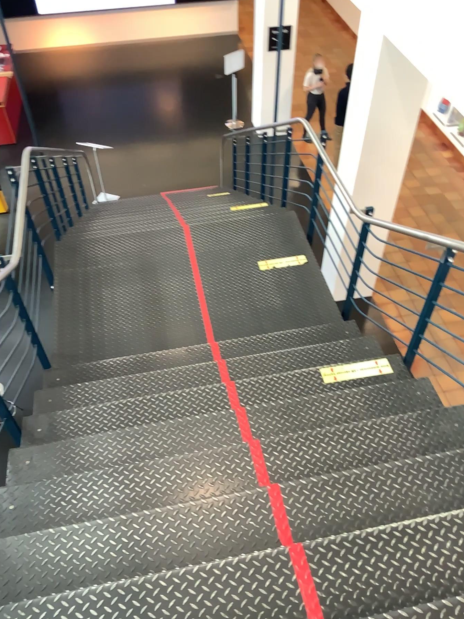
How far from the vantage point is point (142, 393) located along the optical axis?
3193 mm

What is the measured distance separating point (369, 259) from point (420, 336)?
1.10 m

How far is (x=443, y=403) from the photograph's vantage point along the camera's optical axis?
272cm

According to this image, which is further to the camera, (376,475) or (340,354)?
(340,354)

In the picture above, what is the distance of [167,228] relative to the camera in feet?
16.3

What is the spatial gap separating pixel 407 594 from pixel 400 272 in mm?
1955

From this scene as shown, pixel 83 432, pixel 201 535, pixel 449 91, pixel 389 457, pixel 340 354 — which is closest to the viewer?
pixel 201 535

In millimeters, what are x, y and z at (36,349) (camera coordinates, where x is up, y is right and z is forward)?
(-258, -1261, 3526)

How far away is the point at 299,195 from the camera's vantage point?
16.3 feet

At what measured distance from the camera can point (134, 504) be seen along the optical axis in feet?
7.17

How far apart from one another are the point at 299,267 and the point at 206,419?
80.6 inches

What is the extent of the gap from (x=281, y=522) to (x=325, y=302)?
105 inches

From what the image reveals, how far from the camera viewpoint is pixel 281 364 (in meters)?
3.39

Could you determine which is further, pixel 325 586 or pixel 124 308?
pixel 124 308

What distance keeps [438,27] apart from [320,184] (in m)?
1.35

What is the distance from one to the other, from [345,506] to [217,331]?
211 cm

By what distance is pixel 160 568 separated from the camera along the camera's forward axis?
1.85 meters

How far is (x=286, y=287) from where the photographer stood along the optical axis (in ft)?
14.3

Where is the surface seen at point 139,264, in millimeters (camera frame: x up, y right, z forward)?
(375, -769, 4554)

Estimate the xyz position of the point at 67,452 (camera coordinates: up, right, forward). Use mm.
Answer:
(-682, -783, 2604)

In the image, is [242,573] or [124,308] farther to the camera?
[124,308]

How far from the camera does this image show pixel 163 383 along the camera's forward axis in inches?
129

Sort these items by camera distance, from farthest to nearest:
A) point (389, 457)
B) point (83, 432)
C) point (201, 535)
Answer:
point (83, 432)
point (389, 457)
point (201, 535)
